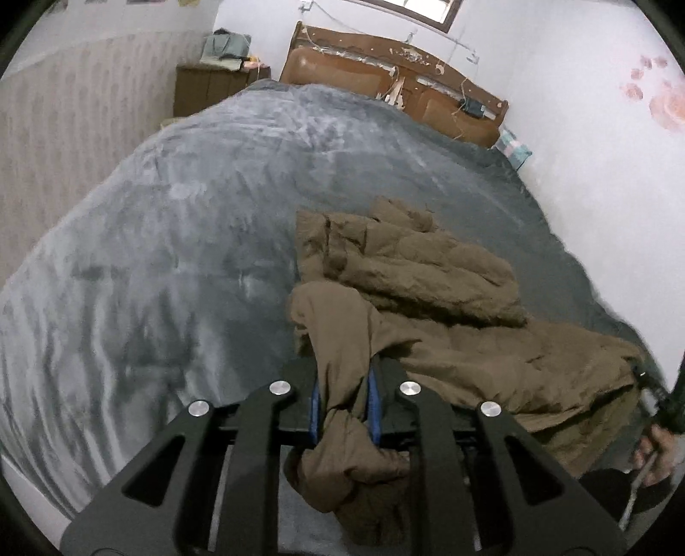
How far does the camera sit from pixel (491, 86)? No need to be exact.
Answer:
142 centimetres
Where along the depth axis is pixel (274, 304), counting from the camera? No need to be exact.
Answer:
36 centimetres
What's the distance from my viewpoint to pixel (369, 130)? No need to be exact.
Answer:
101 centimetres
